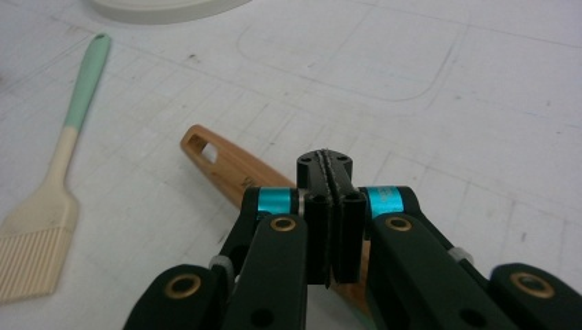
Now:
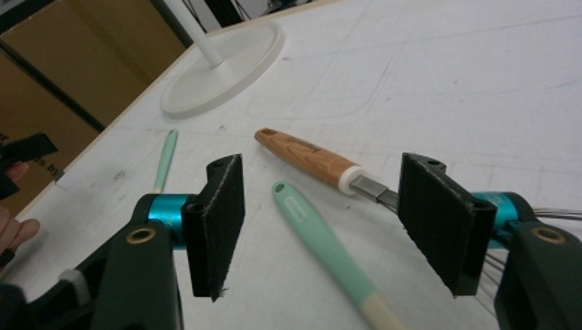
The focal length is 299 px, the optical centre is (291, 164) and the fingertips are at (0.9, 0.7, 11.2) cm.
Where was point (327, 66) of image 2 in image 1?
[361, 20]
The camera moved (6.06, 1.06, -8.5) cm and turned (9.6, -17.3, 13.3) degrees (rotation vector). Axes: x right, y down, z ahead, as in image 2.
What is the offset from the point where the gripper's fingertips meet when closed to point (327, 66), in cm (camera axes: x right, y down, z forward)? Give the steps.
Match in image 1: (361, 20)
Lens distortion: small
Without the rotation = (361, 20) rotated by (-9.6, 17.3, -13.3) degrees = (424, 43)
Parallax in x = 424 - 327 = 97 px
Pixels from centre = 424 - 291 = 133 px
Depth = (focal length · move right - pixels from centre · move ahead) / parallax = (299 · 6.06 - 133 · (-8.5)) / 97 = (1811.94 - (-1130.5)) / 97 = 2942.44 / 97 = 30.3 cm
Right of the camera = (x - centre x) · depth / focal length = (327 - 291) · 30.3 / 299 = 3.6 cm
Down from the camera = (y - centre y) · depth / focal length = (66 - 164) · 30.3 / 299 = -9.9 cm
Offset = (right, down, depth) - fingertips = (3.6, -9.9, 30.3) - (0.9, 0.7, 11.2) = (2.7, -10.6, 19.1) cm
Between the fingers? no
